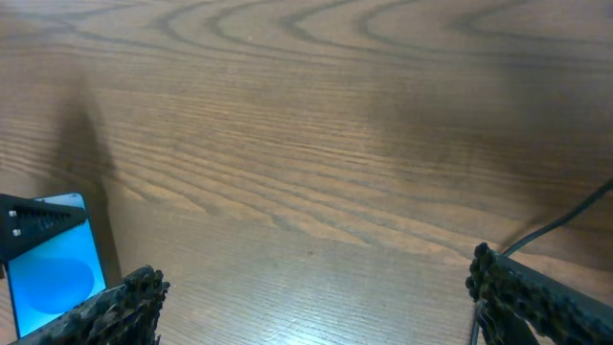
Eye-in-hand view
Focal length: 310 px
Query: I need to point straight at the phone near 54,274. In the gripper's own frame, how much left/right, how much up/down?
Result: left by 245 mm, down by 145 mm
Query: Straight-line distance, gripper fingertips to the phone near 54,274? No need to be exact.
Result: ~325 mm
